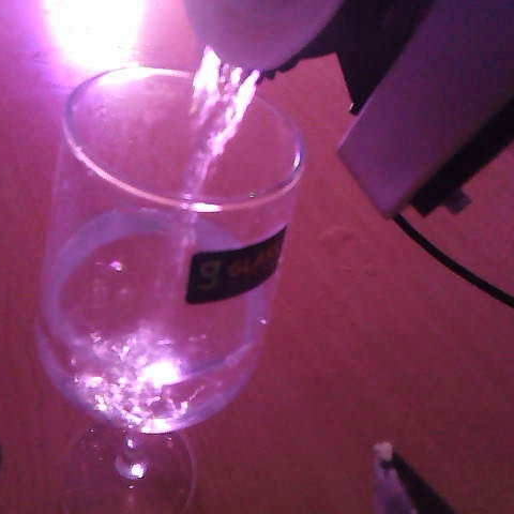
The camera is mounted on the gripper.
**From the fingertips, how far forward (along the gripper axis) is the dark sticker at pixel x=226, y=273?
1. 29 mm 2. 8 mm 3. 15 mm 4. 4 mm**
1. 29 mm

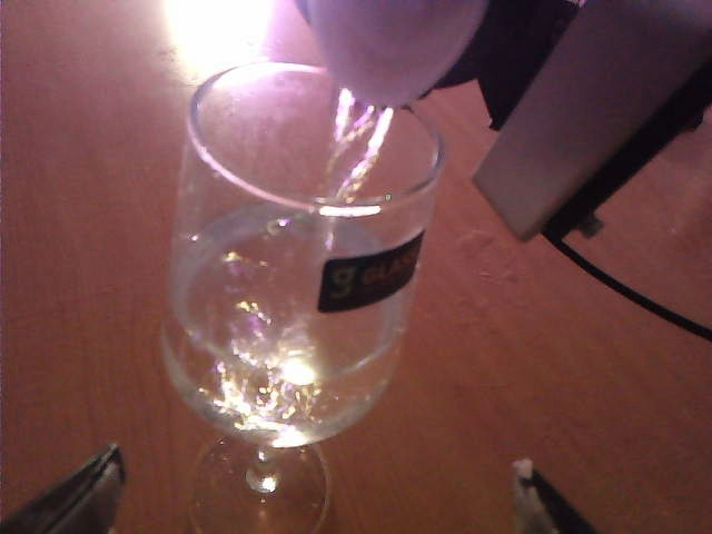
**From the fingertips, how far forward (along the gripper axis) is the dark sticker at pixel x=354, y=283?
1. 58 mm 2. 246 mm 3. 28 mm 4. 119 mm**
3. 28 mm

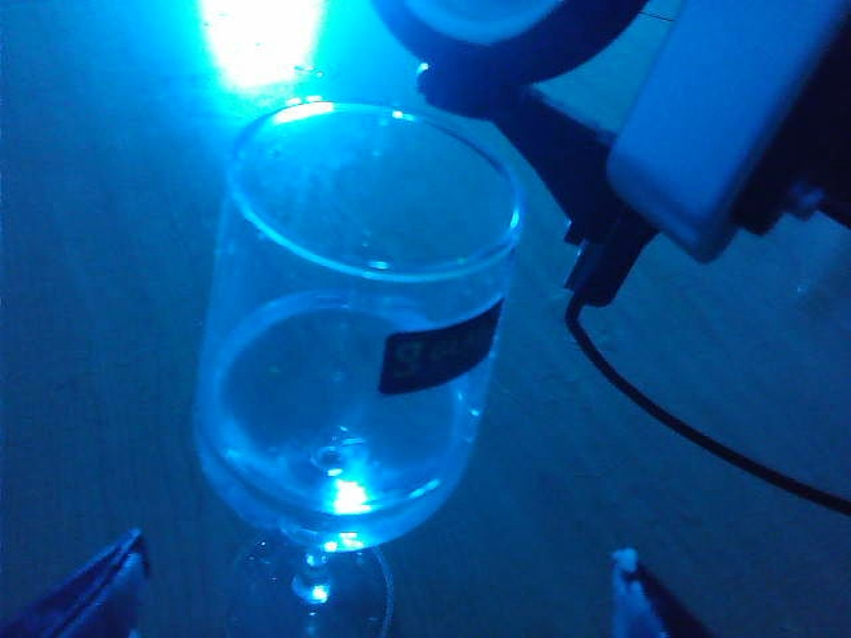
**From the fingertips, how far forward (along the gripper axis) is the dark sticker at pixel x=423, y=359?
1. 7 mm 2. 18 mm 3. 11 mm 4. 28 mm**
4. 28 mm

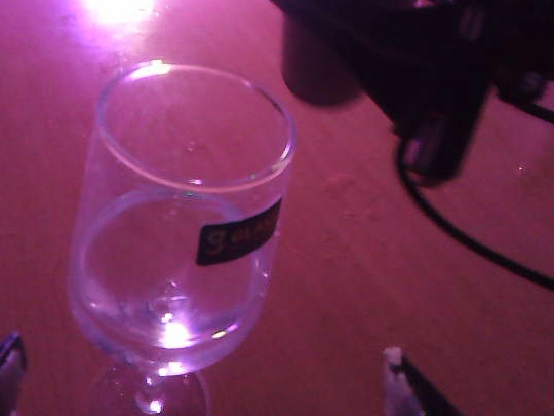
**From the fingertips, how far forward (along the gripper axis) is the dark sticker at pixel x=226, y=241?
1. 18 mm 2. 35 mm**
2. 35 mm

